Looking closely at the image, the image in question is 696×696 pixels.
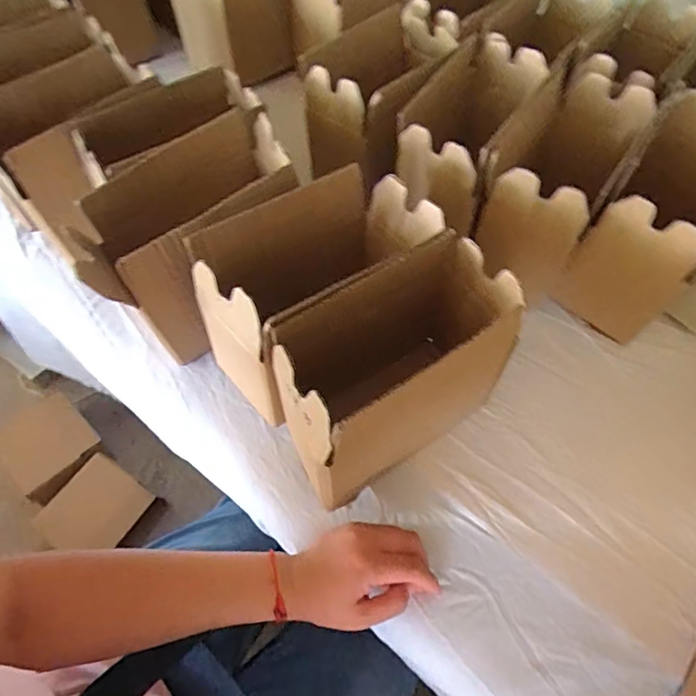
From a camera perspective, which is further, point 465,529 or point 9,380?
point 9,380

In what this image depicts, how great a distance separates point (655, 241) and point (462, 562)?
0.33 m

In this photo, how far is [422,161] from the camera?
21.21 inches

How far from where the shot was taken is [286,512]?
0.49 m

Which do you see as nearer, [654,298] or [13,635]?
[13,635]

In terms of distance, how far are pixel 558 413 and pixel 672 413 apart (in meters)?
0.12

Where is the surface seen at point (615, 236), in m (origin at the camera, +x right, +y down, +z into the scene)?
(0.251, -0.104, 0.487)

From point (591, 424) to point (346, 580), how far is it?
301 mm

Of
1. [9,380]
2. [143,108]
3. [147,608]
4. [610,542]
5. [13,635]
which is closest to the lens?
[13,635]

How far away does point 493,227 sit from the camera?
54.5 centimetres

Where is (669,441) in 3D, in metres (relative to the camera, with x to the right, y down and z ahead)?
(0.326, 0.094, 0.527)

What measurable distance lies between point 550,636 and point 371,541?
0.16 meters

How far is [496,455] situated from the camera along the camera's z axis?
507 mm

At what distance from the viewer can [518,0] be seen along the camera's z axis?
681mm

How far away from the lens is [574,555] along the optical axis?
0.46 meters

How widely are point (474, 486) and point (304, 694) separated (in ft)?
0.85

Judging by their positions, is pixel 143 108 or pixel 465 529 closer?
pixel 465 529

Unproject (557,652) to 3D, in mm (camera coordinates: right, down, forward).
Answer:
(167, 243, 415)

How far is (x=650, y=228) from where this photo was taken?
0.47 m

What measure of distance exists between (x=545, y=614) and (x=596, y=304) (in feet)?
1.03

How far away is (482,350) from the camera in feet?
1.32

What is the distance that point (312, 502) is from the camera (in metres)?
0.49

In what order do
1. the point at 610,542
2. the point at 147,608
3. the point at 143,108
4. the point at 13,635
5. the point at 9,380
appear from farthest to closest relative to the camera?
the point at 9,380
the point at 143,108
the point at 610,542
the point at 147,608
the point at 13,635
